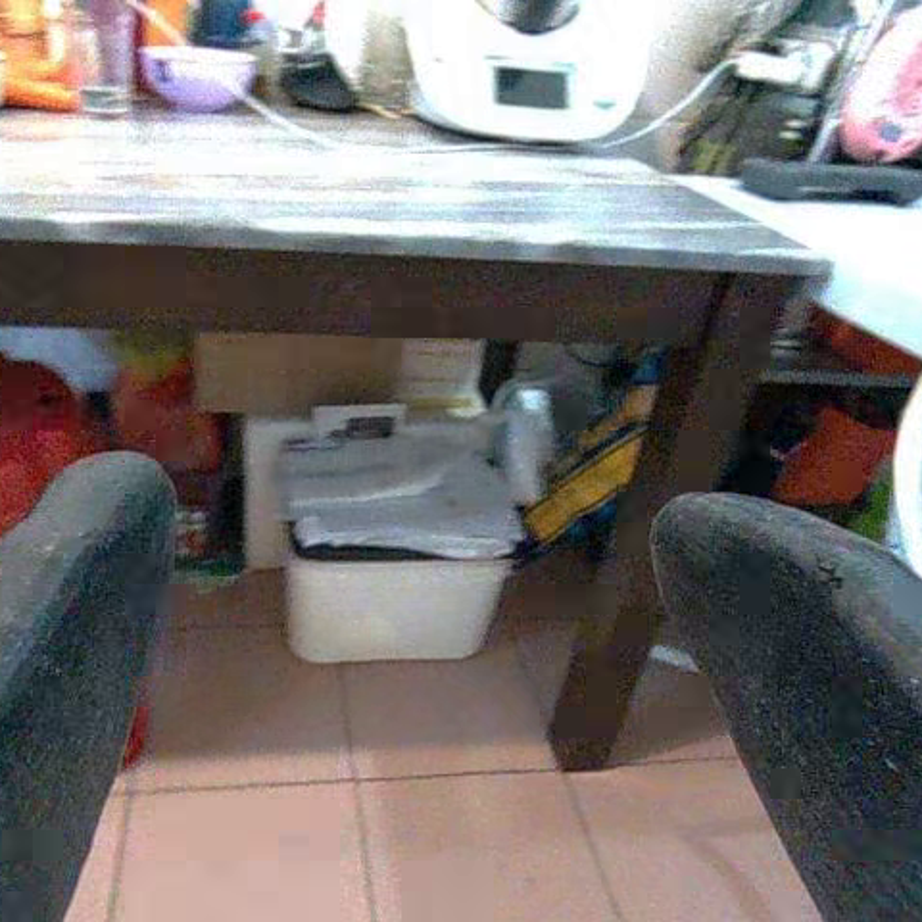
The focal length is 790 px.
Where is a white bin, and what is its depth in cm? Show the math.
Pixel: (356, 609)
Opposite edges: (288, 605), (494, 614)
Apparent size = √((494 - 288)² + (614 - 605)²) = 206 px
True size ≈ 29.1 cm
Distance from the camera = focal length · true size / apparent size = 790 · 29.1 / 206 = 111.6 cm
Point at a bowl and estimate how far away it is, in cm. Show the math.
Pixel: (193, 77)
Opposite edges: (146, 79), (252, 79)
Apparent size = 252 - 146 = 106 px
True size ≈ 12.6 cm
Distance from the camera = focal length · true size / apparent size = 790 · 12.6 / 106 = 93.9 cm
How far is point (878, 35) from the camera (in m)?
0.863
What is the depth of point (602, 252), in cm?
59.1
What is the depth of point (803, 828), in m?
0.077
